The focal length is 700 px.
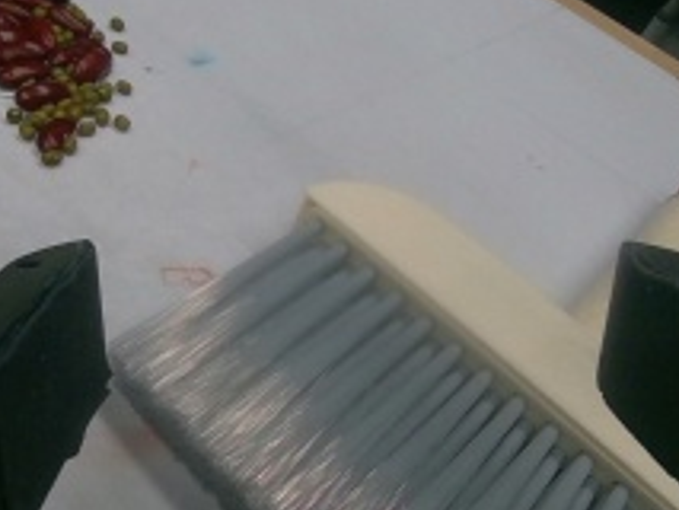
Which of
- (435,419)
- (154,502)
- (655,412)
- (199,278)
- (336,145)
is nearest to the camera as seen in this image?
(655,412)

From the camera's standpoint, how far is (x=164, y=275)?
176 millimetres

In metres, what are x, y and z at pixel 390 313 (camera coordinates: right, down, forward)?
(0.012, 0.015, 0.174)

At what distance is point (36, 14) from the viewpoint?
230 mm

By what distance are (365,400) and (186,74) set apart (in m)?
0.140

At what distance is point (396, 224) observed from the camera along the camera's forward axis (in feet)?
0.617

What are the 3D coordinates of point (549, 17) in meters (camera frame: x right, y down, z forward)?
(0.121, -0.138, 0.409)

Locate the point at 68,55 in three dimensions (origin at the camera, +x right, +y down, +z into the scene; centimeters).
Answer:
(-8.8, -6.5, 22.0)

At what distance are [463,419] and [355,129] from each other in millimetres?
128

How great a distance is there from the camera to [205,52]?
10.01 inches

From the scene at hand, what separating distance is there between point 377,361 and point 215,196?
2.91 inches

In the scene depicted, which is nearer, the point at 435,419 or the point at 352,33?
the point at 435,419

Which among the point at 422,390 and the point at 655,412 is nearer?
the point at 655,412

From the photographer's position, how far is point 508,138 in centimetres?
29.2

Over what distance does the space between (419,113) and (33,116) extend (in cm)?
14.7

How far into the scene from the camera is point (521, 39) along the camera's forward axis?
0.371 meters

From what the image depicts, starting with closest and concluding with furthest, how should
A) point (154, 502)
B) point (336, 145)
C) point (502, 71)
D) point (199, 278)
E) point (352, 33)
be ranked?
point (154, 502)
point (199, 278)
point (336, 145)
point (352, 33)
point (502, 71)

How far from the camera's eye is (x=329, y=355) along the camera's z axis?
0.162m

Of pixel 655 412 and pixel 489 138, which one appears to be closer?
pixel 655 412

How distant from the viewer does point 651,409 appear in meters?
0.089

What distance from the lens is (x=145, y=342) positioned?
151 millimetres

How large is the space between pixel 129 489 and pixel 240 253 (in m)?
0.075
